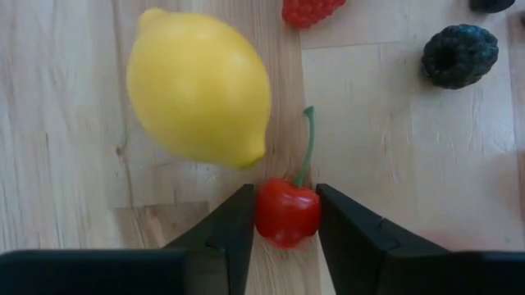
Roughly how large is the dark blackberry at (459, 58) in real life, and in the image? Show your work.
True span ≈ 2.2 cm
Opposite edges: (459, 24), (459, 88)
Apparent span = 88 - 24 = 64 px
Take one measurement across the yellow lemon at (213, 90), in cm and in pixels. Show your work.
True span ≈ 4.2 cm
Opposite edges: (126, 79), (271, 98)
Apparent span = √((271 - 126)² + (98 - 79)²) = 146 px
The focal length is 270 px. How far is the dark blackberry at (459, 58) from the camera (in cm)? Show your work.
Depth = focal length · true span / apparent span = 270 · 2.2 / 64 = 9.3 cm
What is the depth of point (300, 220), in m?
0.089
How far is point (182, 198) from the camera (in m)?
0.108
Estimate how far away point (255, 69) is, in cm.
7.7
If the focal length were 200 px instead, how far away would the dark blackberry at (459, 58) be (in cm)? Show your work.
Depth = focal length · true span / apparent span = 200 · 2.2 / 64 = 6.9 cm
